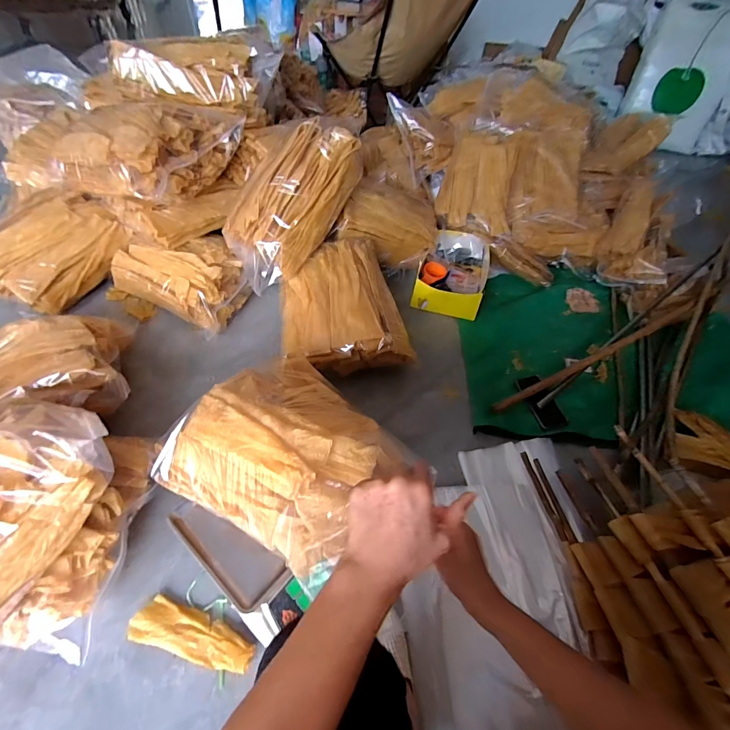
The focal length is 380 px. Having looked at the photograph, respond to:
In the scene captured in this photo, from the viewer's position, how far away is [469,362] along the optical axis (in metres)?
1.110

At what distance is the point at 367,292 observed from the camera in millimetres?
1019

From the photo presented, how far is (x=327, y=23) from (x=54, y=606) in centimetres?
263.0

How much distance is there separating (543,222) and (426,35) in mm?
904

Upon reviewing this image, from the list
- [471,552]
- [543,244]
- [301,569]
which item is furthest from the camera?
[543,244]

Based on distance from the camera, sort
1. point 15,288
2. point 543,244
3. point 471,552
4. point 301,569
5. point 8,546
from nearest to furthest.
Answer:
point 471,552, point 301,569, point 8,546, point 15,288, point 543,244

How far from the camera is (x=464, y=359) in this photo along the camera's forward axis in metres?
1.109

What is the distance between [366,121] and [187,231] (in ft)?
3.429

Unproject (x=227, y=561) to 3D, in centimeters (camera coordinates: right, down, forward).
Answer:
(-24.7, 35.2, 67.6)

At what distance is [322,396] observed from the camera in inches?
25.98

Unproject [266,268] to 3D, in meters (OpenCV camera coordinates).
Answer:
(-0.258, -0.253, 0.991)

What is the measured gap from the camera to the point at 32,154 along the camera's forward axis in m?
1.162

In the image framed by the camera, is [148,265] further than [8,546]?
Yes

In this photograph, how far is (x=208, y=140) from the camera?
1.074 meters

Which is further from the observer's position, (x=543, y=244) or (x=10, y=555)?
(x=543, y=244)

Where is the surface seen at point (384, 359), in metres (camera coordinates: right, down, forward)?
(0.050, -0.015, 0.957)

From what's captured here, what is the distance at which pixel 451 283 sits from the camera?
50.32 inches

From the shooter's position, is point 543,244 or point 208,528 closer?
point 208,528

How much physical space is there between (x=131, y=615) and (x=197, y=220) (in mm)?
967

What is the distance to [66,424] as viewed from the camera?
2.111 feet

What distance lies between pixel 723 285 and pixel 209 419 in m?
1.842

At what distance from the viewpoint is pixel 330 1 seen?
6.332 feet

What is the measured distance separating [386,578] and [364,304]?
0.749m
